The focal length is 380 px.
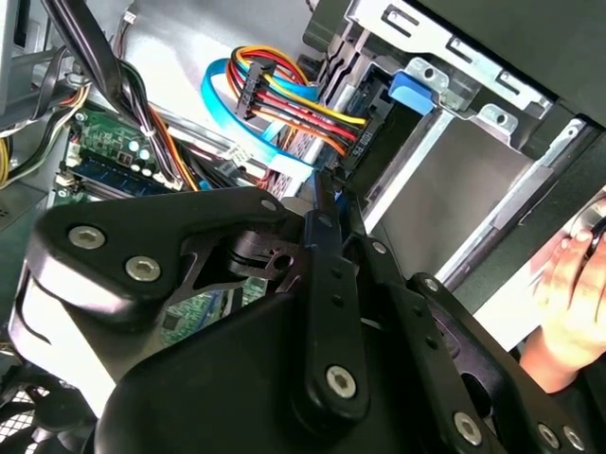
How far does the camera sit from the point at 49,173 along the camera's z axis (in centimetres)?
31.6

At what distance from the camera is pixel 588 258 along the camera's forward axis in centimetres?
35.1

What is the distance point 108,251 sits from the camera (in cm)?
6.9

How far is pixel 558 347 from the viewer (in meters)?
0.406

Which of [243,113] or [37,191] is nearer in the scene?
[243,113]

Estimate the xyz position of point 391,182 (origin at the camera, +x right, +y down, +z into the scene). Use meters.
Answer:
(0.040, -0.019, 0.165)

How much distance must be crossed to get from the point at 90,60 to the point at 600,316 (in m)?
0.436

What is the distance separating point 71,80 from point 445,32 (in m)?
0.229

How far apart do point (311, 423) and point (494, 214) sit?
0.134 meters

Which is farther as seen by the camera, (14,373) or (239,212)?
(14,373)

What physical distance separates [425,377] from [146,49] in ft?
0.961

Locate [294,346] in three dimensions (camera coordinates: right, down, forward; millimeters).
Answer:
(-1, 24, 73)

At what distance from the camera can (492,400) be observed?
9.1 cm

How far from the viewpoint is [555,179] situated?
5.73 inches

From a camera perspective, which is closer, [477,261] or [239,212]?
[239,212]

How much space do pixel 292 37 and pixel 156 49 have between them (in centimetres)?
10.1

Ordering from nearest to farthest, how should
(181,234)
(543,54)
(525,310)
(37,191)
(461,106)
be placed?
1. (181,234)
2. (543,54)
3. (461,106)
4. (37,191)
5. (525,310)

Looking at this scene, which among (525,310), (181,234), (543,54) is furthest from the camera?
(525,310)

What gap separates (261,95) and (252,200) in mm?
59

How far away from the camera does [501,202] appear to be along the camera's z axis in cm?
15.8

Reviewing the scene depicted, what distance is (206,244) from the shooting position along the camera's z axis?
0.306 feet

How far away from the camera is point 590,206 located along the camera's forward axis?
35.8 centimetres

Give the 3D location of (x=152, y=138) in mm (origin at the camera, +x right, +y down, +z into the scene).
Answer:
(-93, -54, 234)
